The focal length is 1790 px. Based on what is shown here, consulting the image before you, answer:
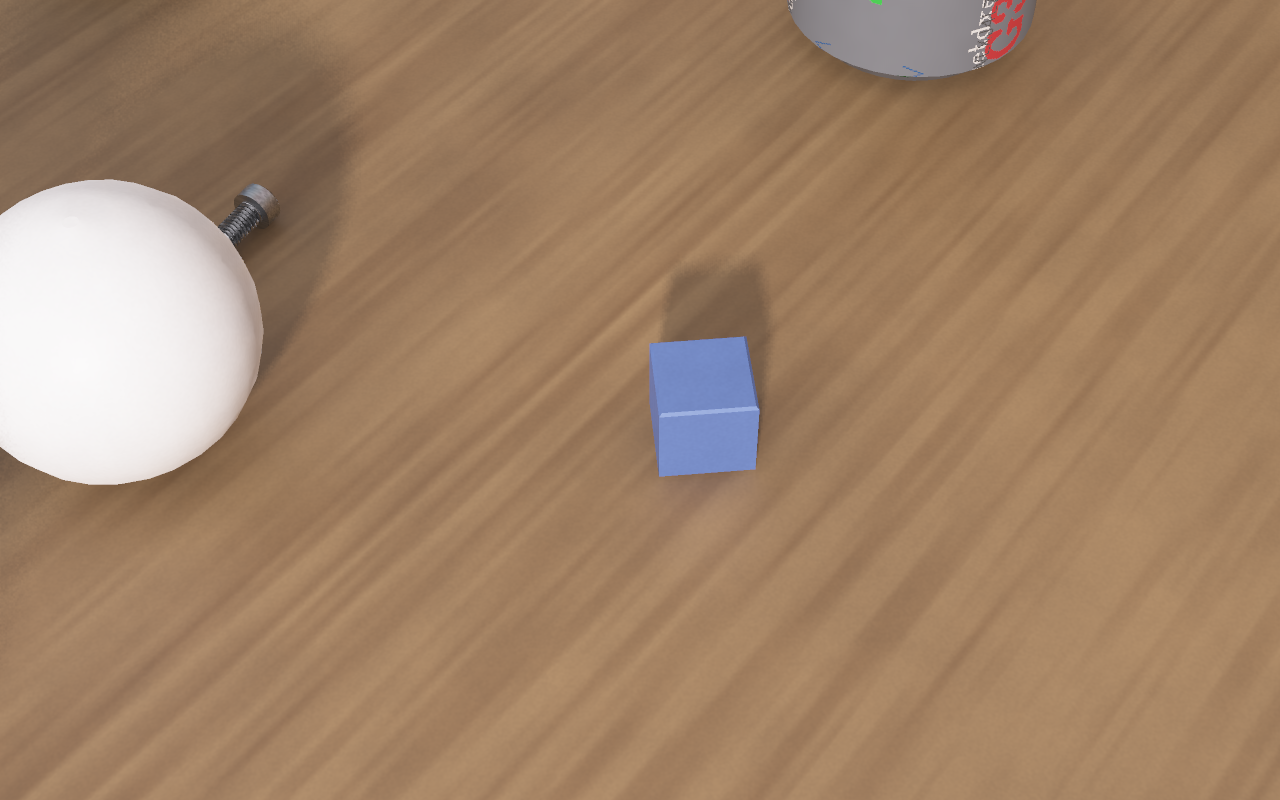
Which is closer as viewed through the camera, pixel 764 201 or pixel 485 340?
pixel 485 340

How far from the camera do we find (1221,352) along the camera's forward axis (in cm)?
36.8

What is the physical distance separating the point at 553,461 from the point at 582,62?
0.123m

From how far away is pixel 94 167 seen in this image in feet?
1.335

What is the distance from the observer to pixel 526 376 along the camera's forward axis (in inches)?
14.36

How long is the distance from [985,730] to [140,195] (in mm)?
178

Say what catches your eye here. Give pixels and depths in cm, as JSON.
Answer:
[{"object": "cube", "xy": [703, 406], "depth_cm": 33.4}]

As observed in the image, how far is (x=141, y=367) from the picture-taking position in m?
0.310

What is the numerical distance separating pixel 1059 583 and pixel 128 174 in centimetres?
22.4

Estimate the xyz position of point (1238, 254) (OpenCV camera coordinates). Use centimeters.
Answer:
(12.9, -3.1, 38.7)

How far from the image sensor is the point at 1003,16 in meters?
0.411

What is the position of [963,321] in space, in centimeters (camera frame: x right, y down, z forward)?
(6.8, -1.6, 37.4)

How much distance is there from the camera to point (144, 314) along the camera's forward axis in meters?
0.310

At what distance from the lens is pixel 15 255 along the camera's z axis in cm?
31.1

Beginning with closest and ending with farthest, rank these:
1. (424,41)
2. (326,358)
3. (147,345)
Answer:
(147,345) < (326,358) < (424,41)

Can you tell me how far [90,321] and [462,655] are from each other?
0.087 meters

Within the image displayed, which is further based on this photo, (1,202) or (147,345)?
(1,202)

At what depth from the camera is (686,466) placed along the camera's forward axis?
34.5 centimetres
